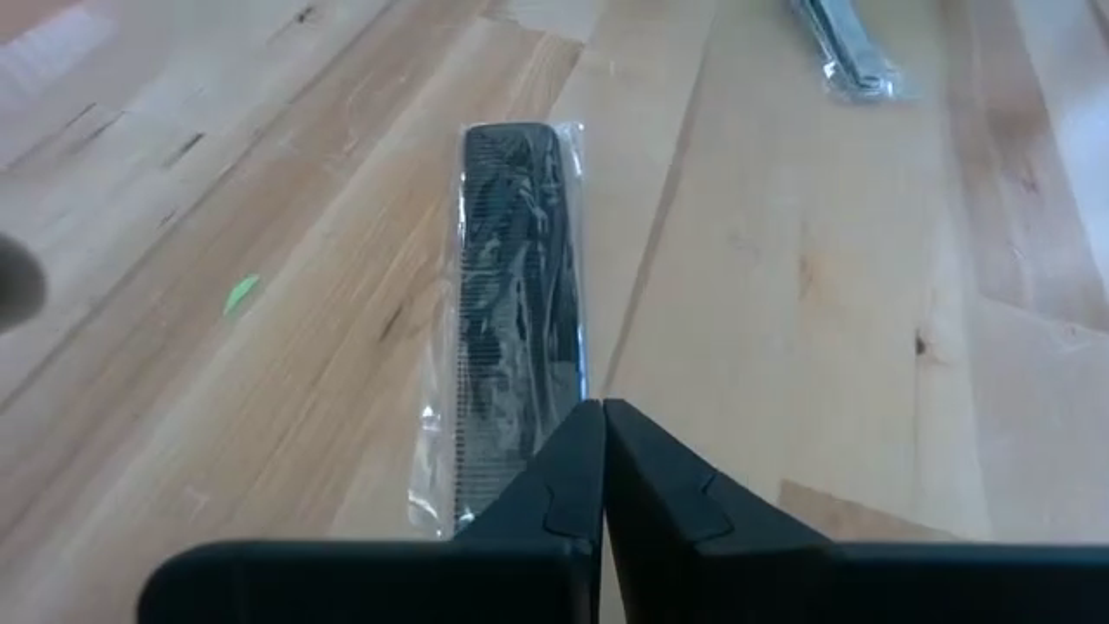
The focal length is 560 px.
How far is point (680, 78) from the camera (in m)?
0.207
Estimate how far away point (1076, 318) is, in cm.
15.9
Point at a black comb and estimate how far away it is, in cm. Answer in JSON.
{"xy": [522, 375], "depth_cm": 12.6}
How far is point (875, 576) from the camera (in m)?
0.034
